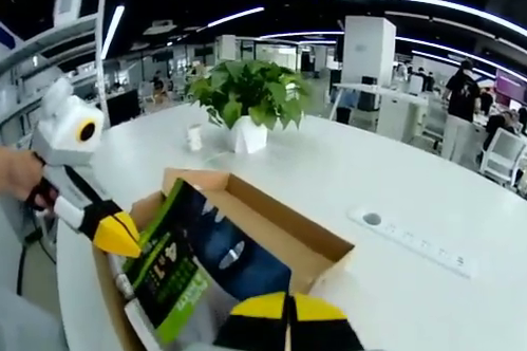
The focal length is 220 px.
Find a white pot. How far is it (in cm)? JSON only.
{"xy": [248, 136], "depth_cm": 66.3}
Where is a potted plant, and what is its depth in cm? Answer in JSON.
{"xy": [245, 96], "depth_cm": 56.6}
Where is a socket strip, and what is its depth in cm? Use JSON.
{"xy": [365, 218], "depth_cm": 44.0}
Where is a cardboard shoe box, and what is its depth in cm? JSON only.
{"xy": [278, 234], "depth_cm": 36.5}
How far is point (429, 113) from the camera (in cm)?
237.9
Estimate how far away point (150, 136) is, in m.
0.876
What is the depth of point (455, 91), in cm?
181.8
